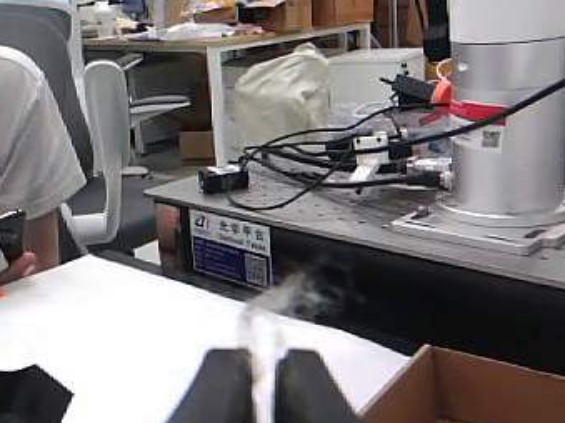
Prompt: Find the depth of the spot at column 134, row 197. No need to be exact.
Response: 196 centimeters.

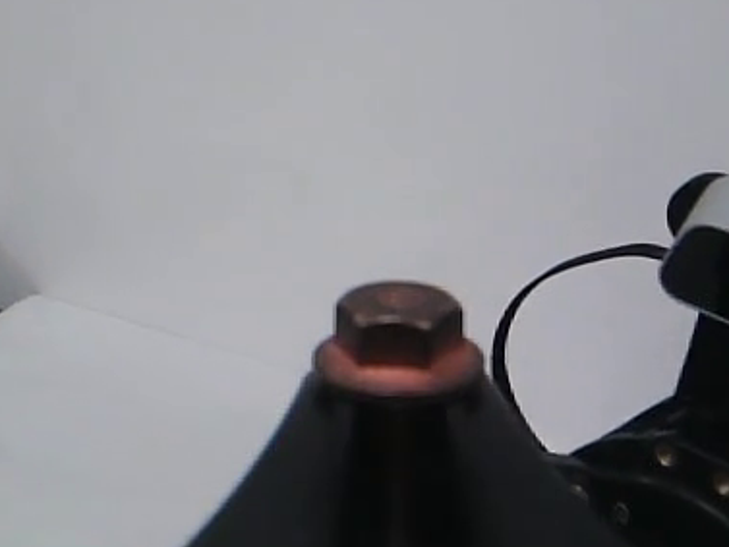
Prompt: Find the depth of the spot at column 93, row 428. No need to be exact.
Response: 66 centimeters.

